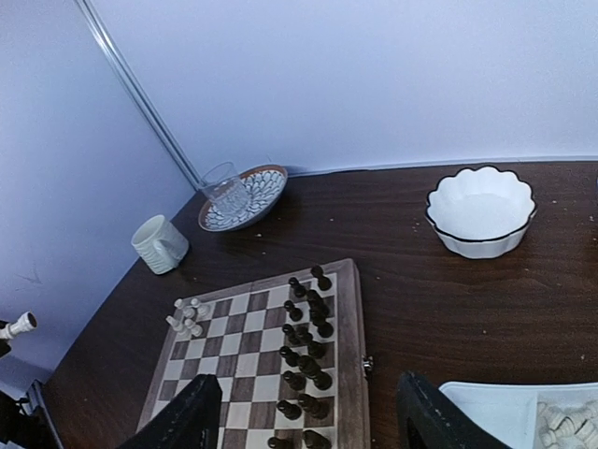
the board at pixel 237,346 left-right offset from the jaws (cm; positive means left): +8.2
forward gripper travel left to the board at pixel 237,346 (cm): 20.3
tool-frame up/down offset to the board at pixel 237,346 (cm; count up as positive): -19.3
